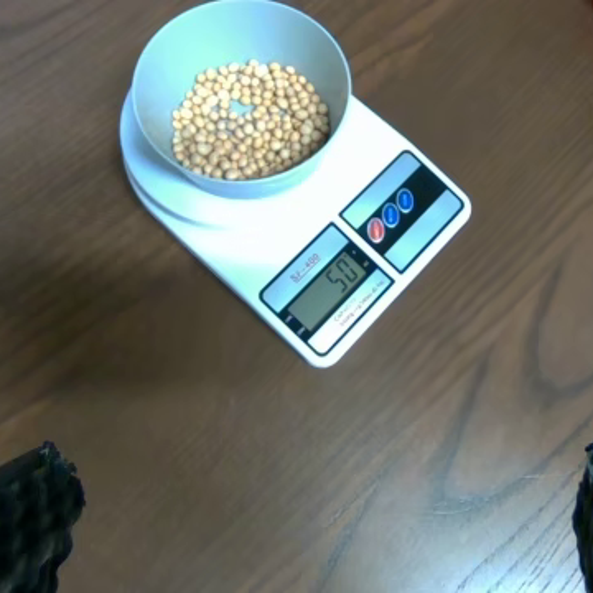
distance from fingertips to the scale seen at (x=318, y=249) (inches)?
Distance is 9.9 in.
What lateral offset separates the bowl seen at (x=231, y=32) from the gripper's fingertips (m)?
My estimate is 0.061 m left.
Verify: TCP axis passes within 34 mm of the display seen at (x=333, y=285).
No.
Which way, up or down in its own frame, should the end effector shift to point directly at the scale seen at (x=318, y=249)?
You'd move down.
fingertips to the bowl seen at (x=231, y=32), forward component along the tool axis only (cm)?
Still 29.3 cm.
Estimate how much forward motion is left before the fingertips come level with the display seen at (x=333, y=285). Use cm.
Looks like 23.3 cm.
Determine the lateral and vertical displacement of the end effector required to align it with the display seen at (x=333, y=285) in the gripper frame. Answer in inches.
Move 0.1 in right and 2.7 in down.
